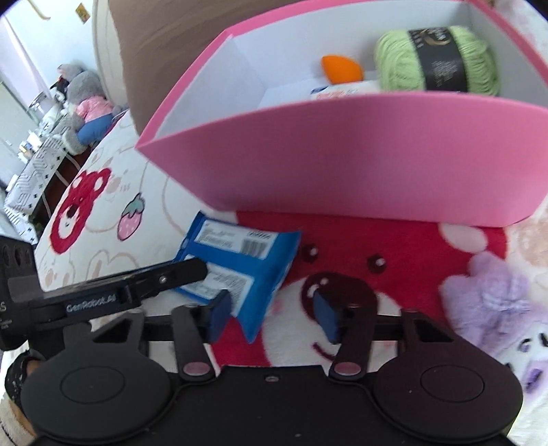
(1) From the camera, how far is the surface at x=233, y=186?
Solution: Roughly 8 inches
(2) depth of the surface at x=71, y=162
Solution: Roughly 33 inches
(3) Quick sanity check: the surface at x=77, y=374 more than 1 inch out from the camera?
Solution: Yep
(4) Camera-to-surface at x=181, y=337 range?
Solution: Roughly 3 inches
(5) how far is it the surface at x=393, y=192 to the surface at x=208, y=50
Solution: Roughly 9 inches
